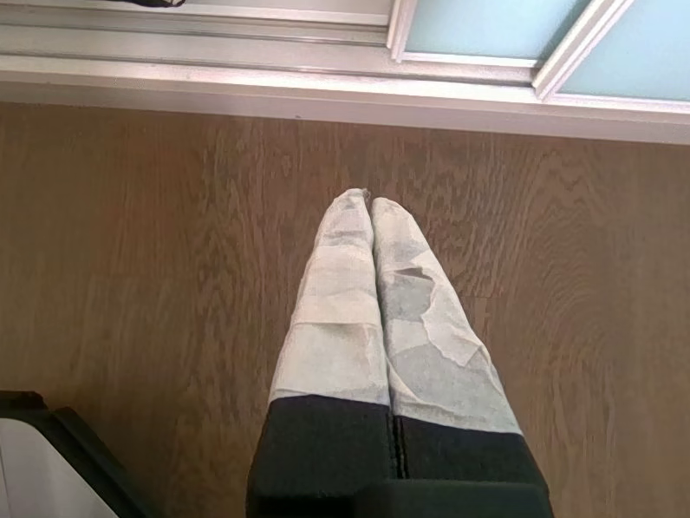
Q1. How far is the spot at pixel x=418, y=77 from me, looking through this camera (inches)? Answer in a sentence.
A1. The range from the camera to the spot at pixel x=418, y=77 is 26.3 inches.

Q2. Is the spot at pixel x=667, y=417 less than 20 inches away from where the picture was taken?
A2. No

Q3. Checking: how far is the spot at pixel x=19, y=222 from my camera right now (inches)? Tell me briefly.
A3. The depth at the spot at pixel x=19, y=222 is 26.6 inches.

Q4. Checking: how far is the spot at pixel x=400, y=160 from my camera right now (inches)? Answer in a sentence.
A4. The spot at pixel x=400, y=160 has a depth from the camera of 28.1 inches.

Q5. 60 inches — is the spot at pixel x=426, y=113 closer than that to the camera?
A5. Yes

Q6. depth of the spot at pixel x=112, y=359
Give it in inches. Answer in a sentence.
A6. From the viewpoint of this photo, the spot at pixel x=112, y=359 is 25.7 inches away.

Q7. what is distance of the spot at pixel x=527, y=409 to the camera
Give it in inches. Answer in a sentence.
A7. The distance between the camera and the spot at pixel x=527, y=409 comes out to 26.4 inches.

